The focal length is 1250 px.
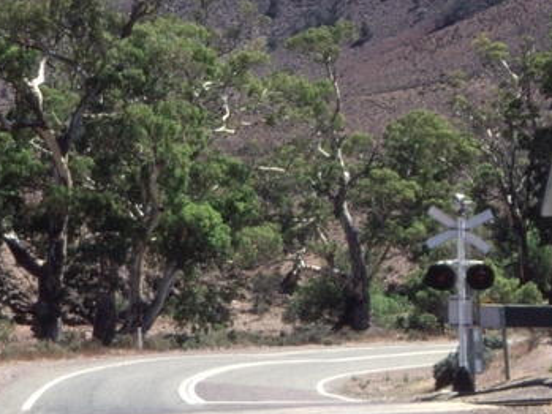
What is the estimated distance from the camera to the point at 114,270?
150 feet

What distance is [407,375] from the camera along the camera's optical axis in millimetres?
27703

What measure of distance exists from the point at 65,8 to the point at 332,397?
23.5m

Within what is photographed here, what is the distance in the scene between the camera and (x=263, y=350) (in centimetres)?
4212

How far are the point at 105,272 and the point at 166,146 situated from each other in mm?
6302

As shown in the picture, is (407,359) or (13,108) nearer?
(407,359)

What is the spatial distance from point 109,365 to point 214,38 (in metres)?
16.8

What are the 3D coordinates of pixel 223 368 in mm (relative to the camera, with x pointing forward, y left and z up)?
(31759, 1321, -4092)

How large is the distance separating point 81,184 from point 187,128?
14.7 ft

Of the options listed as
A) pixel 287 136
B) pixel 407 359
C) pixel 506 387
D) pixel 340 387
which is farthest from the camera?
pixel 287 136

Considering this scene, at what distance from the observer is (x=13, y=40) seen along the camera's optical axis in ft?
141

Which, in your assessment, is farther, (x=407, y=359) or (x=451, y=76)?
(x=451, y=76)

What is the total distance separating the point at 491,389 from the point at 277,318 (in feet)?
131

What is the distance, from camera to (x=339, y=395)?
24449 mm

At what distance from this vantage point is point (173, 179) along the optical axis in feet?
141

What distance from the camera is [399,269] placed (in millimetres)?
68482

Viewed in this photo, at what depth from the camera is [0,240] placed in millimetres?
45051

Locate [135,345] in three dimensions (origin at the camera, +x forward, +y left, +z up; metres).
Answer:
(43.18, 4.84, -4.75)

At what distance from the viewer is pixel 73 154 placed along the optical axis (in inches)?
1780

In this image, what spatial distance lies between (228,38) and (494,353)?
22766 millimetres

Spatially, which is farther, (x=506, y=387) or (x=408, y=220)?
(x=408, y=220)

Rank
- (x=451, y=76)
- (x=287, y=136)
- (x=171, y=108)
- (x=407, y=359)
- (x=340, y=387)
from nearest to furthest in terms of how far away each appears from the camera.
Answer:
(x=340, y=387) → (x=407, y=359) → (x=171, y=108) → (x=451, y=76) → (x=287, y=136)

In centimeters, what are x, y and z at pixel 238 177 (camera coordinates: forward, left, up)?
(4625, 141, 109)
